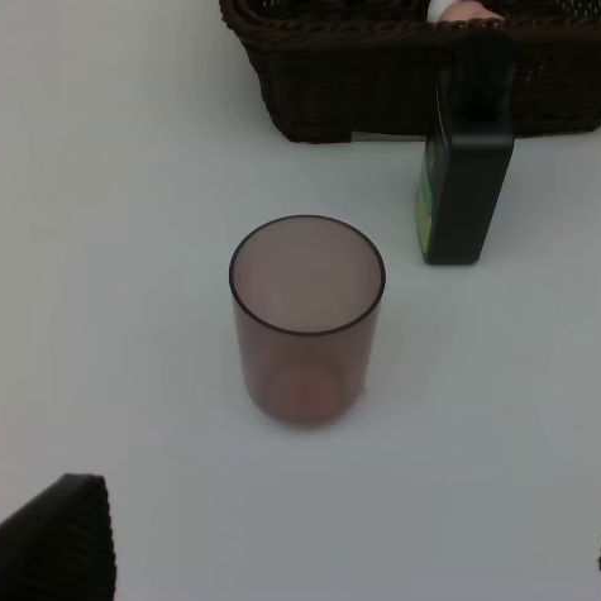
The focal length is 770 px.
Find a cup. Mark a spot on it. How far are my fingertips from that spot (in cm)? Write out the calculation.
Where the fingertips would meet: pixel (358, 493), depth ≈ 12.4 cm
Cup: pixel (306, 316), depth ≈ 41.1 cm
Ahead = object depth - fingertip depth = 41.1 - 12.4 = 28.7 cm
Right of the fingertips ≈ -2.0 cm
Down from the fingertips ≈ -2.5 cm
Straight-line distance = √(ahead² + right² + down²) = √(28.7² + (-2.0)² + (-2.5)²) = 28.9 cm
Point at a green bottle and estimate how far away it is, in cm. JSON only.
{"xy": [467, 176], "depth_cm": 40.5}
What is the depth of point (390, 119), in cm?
52.2
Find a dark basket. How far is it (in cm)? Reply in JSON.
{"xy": [343, 76], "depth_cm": 48.1}
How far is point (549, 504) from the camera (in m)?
0.384
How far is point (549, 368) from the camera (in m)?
0.435
